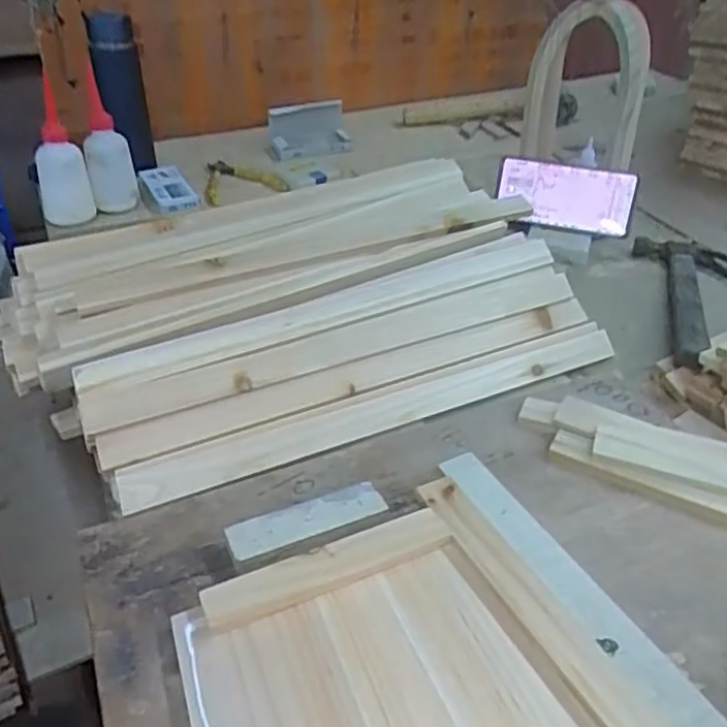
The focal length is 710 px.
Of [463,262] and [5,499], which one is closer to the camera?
[463,262]

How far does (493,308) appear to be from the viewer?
65.5cm

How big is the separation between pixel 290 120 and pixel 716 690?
1.020 metres

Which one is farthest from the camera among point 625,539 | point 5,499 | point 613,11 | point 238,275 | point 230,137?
point 230,137

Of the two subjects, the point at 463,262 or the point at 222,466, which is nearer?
the point at 222,466

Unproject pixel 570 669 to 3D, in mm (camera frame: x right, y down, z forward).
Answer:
(113, 167, 388)

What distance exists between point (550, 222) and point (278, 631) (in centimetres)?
61.6

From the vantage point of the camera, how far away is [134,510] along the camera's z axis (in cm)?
50.0

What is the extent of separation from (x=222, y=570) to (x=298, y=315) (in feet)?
0.748

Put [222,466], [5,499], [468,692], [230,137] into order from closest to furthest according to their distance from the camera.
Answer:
[468,692] < [222,466] < [5,499] < [230,137]

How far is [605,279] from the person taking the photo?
81.0 cm

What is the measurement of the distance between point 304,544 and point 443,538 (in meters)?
0.089

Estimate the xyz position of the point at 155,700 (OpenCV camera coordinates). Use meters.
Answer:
(-0.114, 0.184, 0.390)

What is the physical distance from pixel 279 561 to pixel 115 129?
722mm

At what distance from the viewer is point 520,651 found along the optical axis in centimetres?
39.8

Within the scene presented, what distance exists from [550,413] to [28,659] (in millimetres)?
553

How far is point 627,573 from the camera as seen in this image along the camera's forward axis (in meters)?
0.450

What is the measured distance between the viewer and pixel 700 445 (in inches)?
20.90

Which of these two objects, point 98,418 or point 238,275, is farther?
point 238,275

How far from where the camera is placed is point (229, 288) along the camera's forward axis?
2.032ft

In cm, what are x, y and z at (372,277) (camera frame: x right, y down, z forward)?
(0.8, -7.9, 65.4)

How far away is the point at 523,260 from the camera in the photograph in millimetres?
689

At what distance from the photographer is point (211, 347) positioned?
56.2 cm
